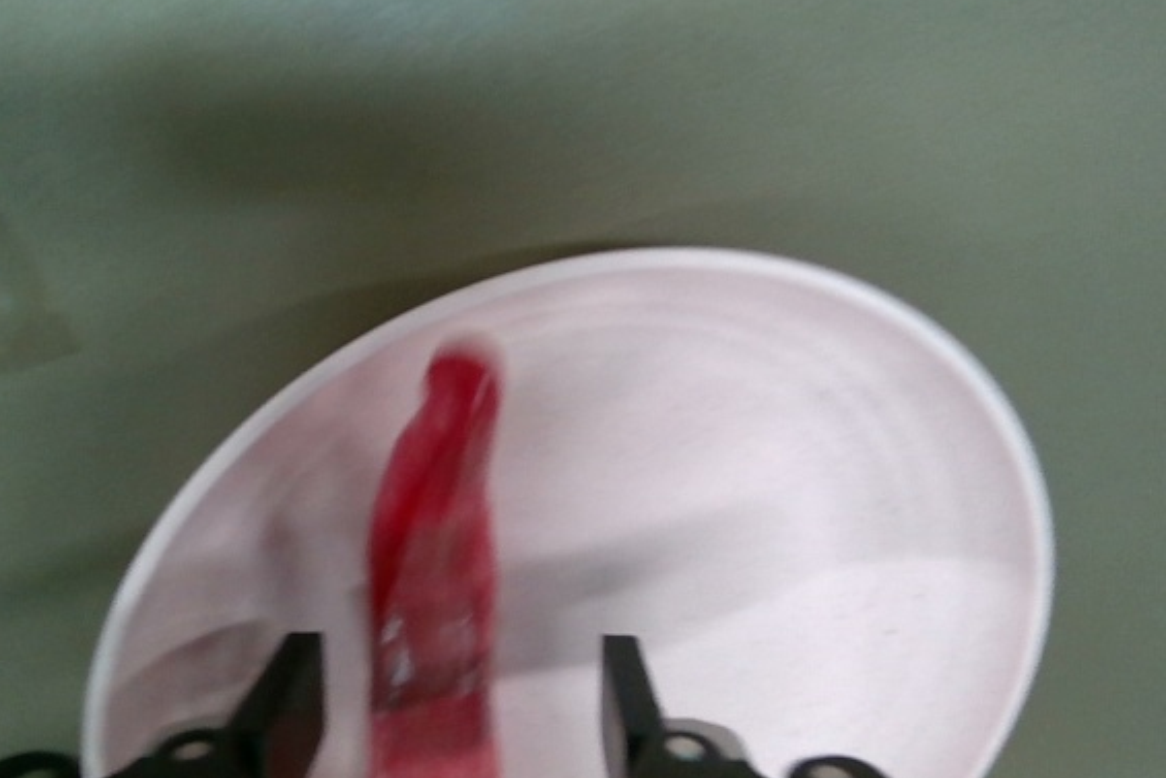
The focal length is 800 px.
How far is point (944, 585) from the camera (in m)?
0.187
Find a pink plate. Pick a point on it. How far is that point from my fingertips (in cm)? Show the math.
Where the fingertips would meet: pixel (461, 674), depth ≈ 16.4 cm
Pink plate: pixel (774, 508), depth ≈ 17.9 cm
Forward = object depth − fingertip depth = 17.9 − 16.4 = 1.5 cm
Right of the fingertips ≈ 6.9 cm
Down from the fingertips ≈ -3.2 cm
Total distance = √(forward² + right² + down²) = √(1.5² + 6.9² + (-3.2)²) = 7.8 cm
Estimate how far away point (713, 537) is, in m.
0.179
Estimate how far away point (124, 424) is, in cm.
15.0
